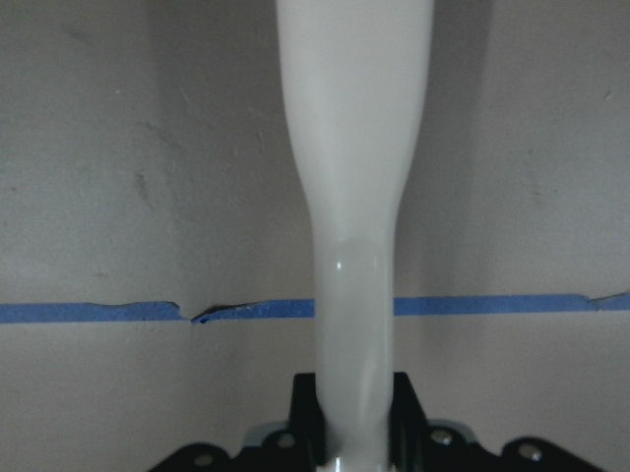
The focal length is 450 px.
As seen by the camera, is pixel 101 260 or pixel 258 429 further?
pixel 258 429

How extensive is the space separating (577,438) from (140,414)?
0.242 m

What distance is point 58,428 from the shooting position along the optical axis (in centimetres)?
23.1

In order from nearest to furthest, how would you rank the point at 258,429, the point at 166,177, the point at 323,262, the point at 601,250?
the point at 323,262 < the point at 166,177 < the point at 601,250 < the point at 258,429

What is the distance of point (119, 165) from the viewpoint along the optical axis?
0.179m

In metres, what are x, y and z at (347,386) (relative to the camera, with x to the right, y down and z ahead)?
(0.008, 0.046, 0.135)

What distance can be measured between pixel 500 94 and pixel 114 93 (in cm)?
14.7

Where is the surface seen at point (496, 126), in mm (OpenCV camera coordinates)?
(71, -43, 183)

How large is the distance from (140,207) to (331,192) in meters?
0.095

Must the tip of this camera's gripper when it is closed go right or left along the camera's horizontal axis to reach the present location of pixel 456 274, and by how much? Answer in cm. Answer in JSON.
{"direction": "right", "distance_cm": 5.1}

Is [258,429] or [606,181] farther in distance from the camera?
[258,429]

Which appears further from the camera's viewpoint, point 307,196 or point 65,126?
point 65,126

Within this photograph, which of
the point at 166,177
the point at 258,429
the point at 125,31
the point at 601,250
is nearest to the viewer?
the point at 125,31

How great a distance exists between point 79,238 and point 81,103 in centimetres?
5.6

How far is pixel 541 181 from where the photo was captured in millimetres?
194

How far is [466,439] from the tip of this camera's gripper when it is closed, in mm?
53

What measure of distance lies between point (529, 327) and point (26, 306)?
0.235 m

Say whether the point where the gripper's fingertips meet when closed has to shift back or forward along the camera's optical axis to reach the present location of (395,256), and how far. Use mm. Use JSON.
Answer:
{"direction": "forward", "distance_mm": 43}

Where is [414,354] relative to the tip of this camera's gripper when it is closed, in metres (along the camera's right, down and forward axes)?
(0.036, 0.000, 0.066)

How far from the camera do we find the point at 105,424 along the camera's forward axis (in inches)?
9.13

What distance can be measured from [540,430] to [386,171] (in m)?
0.206

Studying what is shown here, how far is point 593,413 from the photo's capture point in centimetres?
25.2

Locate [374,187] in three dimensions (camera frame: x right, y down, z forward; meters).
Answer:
(0.015, -0.013, 0.131)

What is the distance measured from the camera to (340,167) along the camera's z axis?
0.425ft

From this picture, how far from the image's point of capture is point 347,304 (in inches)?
5.30

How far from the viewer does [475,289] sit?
0.213m

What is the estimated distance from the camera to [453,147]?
0.185m
